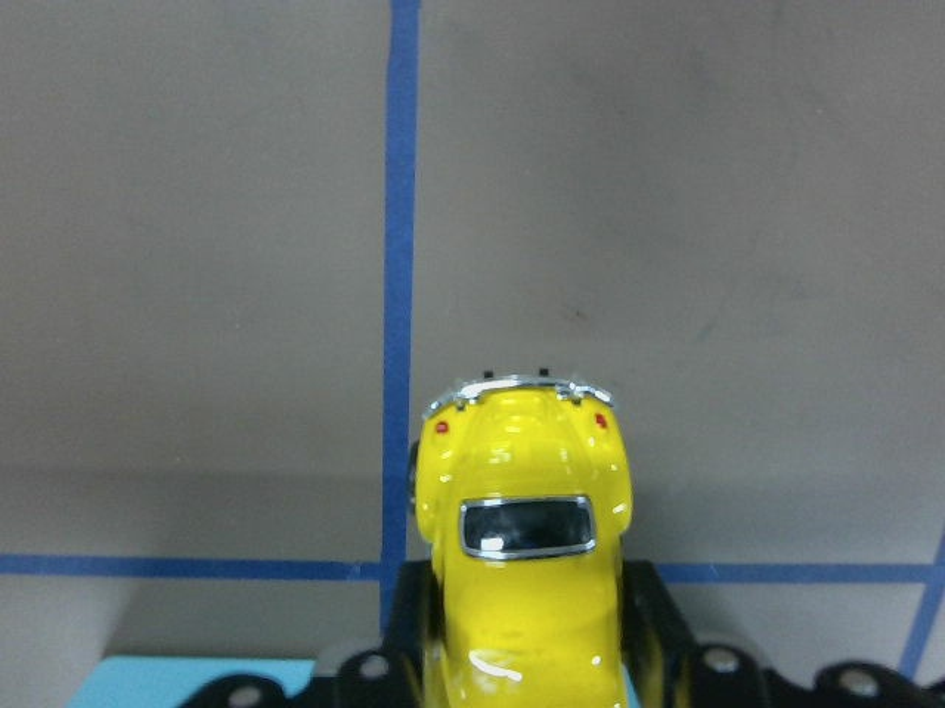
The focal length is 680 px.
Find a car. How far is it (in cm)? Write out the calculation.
Position in the image: (520, 545)
Opposite edges: (427, 541), (620, 541)
Apparent span = 620 − 427 = 193 px
Real span ≈ 4.2 cm
Depth = focal length × real span ÷ apparent span = 680 × 4.2 ÷ 193 = 14.8 cm
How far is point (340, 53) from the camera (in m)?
0.220
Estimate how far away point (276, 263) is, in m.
0.241
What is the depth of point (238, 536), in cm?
27.6
